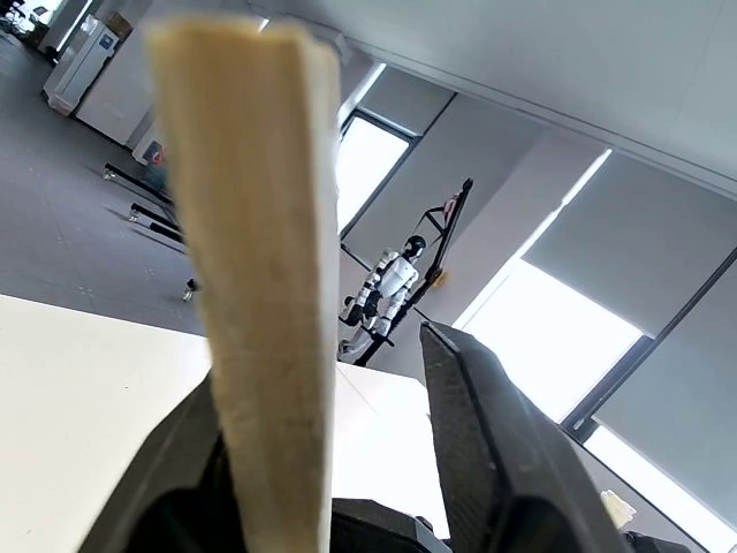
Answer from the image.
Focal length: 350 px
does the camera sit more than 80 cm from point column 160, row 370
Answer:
no
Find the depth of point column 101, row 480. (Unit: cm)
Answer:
27.8 cm
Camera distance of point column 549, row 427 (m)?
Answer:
0.062 m
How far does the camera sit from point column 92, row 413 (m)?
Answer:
0.323 m
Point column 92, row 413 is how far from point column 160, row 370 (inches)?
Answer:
4.5 in
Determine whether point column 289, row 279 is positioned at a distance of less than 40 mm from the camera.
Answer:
no
